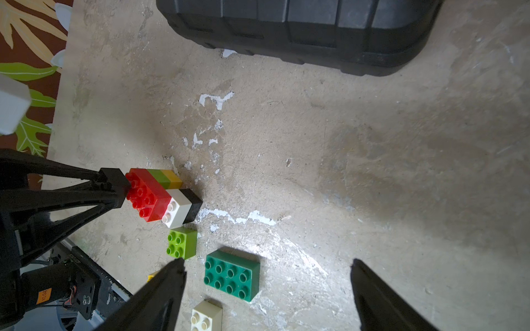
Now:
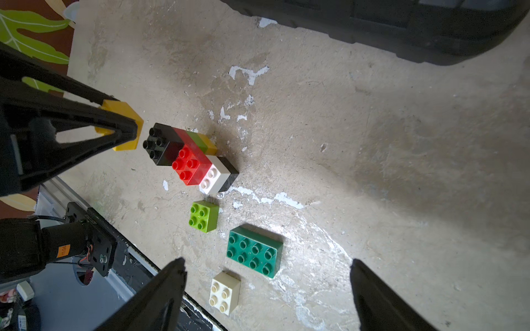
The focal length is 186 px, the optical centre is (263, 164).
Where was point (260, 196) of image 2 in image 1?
[235, 217]
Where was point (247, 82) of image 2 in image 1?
[216, 108]
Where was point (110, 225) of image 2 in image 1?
[94, 262]
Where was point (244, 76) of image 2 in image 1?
[213, 103]
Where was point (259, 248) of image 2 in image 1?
[235, 270]
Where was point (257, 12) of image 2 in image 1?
[218, 45]
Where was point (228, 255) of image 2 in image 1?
[206, 281]
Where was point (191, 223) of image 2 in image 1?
[169, 251]
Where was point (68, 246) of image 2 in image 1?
[49, 290]
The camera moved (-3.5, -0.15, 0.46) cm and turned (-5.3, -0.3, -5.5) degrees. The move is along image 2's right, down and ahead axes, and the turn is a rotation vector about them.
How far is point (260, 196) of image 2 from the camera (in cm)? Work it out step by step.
In image 1: (235, 217)
Lens distortion: small
With the camera's turn undone = (235, 217) rotated by (5.3, 0.3, 5.5) degrees = (233, 196)
Parallax in x = 233 - 260 = -27 px
Pixels from centre = 233 - 263 = -30 px
Depth = (focal length * move right - pixels from centre * move ahead) / parallax = (186 * (-3.5) - (-30) * 0.46) / (-27) = (-651 - (-13.8)) / (-27) = -637.2 / (-27) = 23.6 cm
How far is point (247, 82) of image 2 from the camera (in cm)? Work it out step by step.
In image 1: (216, 108)
Lens distortion: small, but non-square pixels can throw off triangulation
Depth by eye: about 24.6 cm
